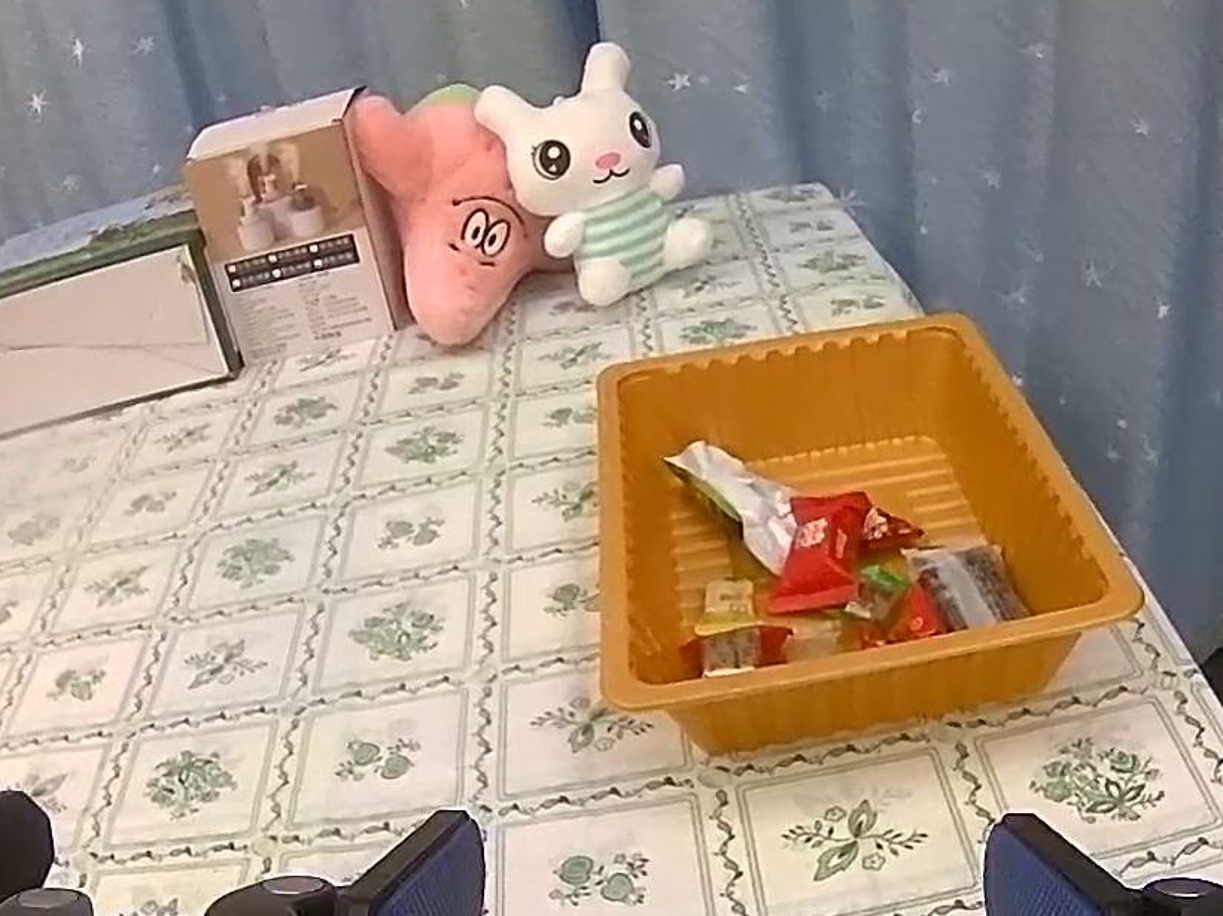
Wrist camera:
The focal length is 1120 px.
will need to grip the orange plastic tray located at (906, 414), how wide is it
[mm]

Approx. 213 millimeters

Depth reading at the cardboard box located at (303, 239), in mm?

Approx. 787 millimeters

